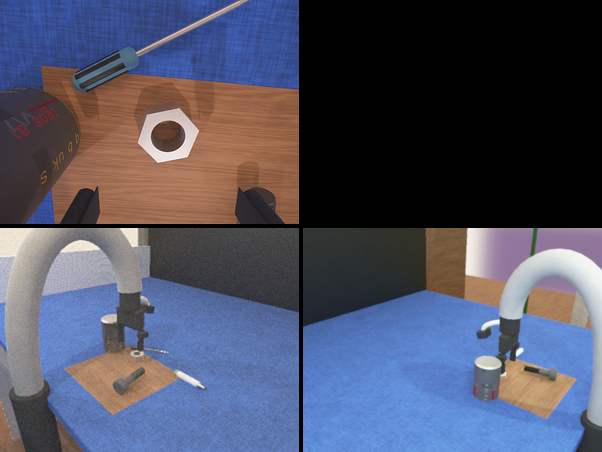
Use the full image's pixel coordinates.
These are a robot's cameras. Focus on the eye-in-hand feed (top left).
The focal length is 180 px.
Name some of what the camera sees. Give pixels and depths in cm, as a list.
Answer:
- nut (171, 145): 13.6 cm
- screwdriver (130, 57): 11.3 cm

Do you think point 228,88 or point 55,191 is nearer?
point 228,88

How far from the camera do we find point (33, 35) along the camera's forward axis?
12.3 centimetres

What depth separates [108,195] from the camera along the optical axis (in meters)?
0.16

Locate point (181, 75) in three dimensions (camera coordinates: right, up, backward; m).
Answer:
(0.024, 0.028, -0.132)

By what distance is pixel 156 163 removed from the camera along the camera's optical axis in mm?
154

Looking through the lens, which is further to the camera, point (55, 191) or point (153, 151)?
point (55, 191)

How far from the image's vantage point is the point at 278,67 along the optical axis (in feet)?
0.43

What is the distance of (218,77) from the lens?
0.436 ft

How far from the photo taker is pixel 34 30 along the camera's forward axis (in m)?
0.12

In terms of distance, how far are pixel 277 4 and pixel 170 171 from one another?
0.15 meters

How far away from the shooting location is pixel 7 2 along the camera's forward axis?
117mm

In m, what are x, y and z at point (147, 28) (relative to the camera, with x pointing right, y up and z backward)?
(-0.002, 0.059, -0.123)

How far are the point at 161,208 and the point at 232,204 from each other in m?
0.07

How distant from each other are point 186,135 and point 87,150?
0.278ft

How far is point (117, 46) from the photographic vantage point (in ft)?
0.41

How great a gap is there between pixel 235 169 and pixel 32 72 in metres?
0.18
